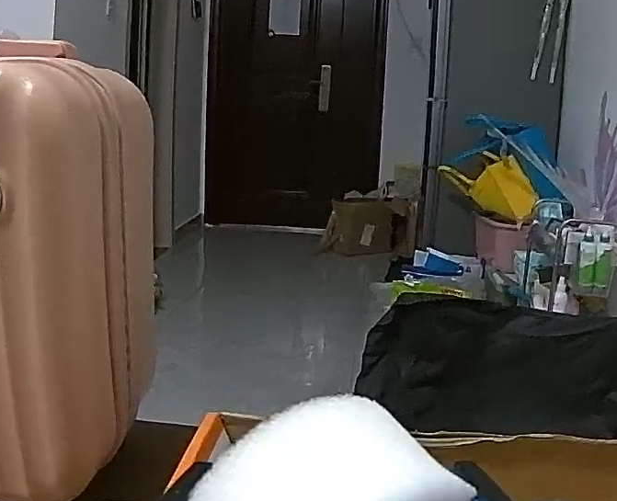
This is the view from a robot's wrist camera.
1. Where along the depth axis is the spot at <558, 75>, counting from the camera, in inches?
approx. 107 in
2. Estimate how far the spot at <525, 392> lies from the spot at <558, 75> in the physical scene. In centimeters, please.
approx. 204 cm
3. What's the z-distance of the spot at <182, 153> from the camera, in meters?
approx. 4.24 m
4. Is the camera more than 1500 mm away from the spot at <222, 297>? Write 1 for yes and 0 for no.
1
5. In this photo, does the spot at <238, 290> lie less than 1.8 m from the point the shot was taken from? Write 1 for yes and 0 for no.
0
